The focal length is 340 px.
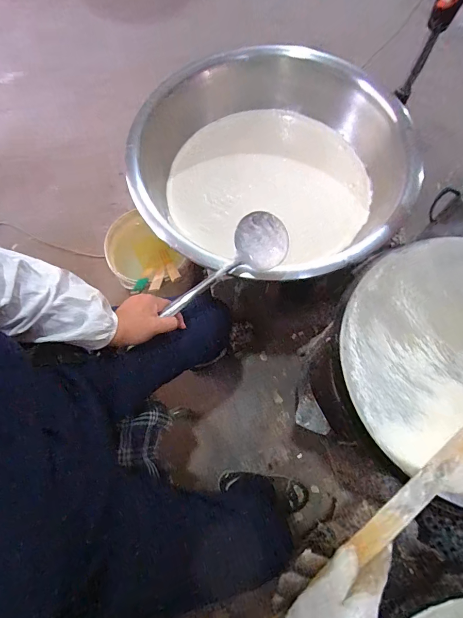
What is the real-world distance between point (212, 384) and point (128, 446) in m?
0.574

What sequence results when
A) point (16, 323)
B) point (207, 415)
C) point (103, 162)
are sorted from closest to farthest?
point (16, 323), point (207, 415), point (103, 162)

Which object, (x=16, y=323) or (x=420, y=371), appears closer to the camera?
(x=16, y=323)

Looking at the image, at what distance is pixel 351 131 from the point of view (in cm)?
87.7

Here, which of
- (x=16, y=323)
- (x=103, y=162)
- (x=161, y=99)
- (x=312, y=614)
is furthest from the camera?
(x=103, y=162)

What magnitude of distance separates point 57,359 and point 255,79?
87.9 centimetres

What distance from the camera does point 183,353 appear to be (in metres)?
0.647

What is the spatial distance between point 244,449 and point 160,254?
691 millimetres

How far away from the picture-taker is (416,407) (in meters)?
0.465

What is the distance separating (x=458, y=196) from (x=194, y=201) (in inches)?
34.93

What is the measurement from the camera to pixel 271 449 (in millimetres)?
1093

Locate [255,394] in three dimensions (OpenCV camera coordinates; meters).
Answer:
(0.079, 0.282, 1.137)

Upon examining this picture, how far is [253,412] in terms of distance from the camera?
1.128 m

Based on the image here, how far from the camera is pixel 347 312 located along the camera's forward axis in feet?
1.716

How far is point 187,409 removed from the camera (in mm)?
1095

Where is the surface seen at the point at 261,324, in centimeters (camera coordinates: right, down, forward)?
(10.5, 5.6, 121.4)

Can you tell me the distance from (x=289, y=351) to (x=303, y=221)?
0.497 metres

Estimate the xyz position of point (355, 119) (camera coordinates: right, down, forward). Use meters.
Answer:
(0.306, -0.468, 0.849)

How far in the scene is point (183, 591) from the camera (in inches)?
18.75

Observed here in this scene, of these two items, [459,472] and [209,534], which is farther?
[209,534]

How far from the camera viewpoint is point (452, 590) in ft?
1.321

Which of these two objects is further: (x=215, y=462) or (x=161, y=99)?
(x=215, y=462)

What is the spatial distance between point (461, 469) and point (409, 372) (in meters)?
0.128
